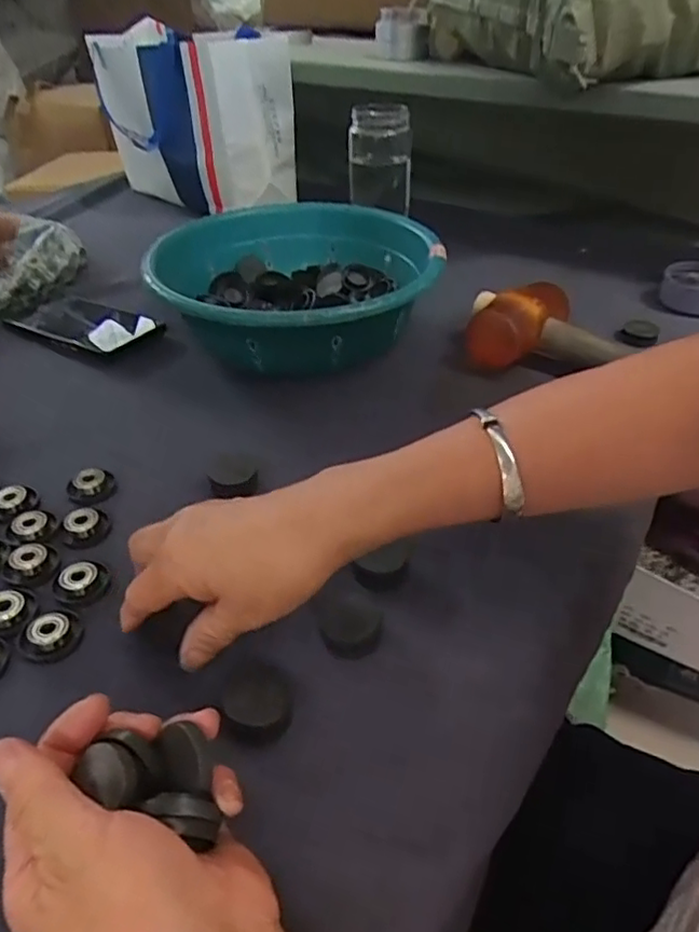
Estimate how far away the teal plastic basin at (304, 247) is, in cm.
61.9
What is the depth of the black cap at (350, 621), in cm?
36.5
